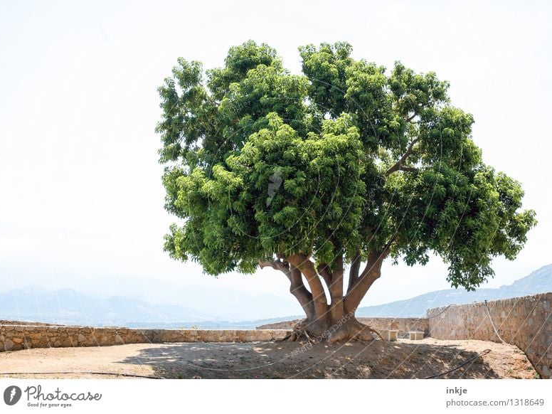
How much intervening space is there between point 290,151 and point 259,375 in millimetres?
5094

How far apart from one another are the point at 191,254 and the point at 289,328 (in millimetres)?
8189

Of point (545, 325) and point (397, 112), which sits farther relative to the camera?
point (397, 112)

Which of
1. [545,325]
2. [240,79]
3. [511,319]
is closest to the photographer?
[545,325]

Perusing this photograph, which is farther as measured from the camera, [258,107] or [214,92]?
[214,92]

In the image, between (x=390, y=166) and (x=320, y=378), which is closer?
(x=320, y=378)

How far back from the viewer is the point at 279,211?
11836 mm

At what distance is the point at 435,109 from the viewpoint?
50.2 ft

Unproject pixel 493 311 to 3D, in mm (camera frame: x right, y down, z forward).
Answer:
(5980, 2867, 14665)

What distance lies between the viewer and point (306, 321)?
16035mm

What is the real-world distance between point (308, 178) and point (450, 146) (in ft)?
17.0

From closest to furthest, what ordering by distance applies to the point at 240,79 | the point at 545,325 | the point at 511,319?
1. the point at 545,325
2. the point at 511,319
3. the point at 240,79

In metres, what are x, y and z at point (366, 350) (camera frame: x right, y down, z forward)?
(2.44, 3.86, 14.33)

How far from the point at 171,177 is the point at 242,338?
20.6ft

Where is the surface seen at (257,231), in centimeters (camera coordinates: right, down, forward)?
(-43, 57, 1246)

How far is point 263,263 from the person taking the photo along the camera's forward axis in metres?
16.7

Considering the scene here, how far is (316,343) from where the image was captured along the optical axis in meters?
14.9

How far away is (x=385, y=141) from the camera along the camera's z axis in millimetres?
14465

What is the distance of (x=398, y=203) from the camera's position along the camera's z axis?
14.8 m

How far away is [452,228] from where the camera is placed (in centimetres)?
1347

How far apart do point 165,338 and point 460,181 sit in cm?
1012

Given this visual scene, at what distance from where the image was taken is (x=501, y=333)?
14.2 metres

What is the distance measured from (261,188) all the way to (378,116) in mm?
4554
